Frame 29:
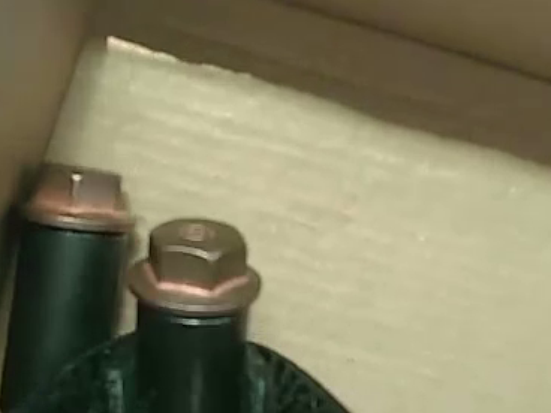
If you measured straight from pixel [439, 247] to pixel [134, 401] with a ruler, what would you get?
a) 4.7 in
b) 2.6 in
b

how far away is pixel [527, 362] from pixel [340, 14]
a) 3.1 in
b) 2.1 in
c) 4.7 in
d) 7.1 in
a

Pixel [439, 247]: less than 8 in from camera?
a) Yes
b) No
a

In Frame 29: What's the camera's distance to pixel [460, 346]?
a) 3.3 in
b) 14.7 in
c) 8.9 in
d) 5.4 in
d

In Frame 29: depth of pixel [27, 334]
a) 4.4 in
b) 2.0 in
a

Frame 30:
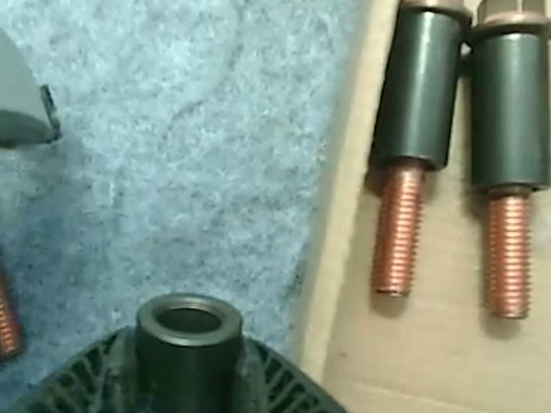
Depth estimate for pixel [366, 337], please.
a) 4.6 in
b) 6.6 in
b

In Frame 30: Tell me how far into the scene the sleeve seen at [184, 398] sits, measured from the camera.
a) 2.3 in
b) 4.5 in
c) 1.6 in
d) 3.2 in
b

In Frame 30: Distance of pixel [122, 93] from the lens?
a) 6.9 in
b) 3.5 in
a

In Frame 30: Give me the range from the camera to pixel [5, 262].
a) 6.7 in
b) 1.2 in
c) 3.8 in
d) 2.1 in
a

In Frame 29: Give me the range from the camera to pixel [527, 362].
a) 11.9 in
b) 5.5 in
b

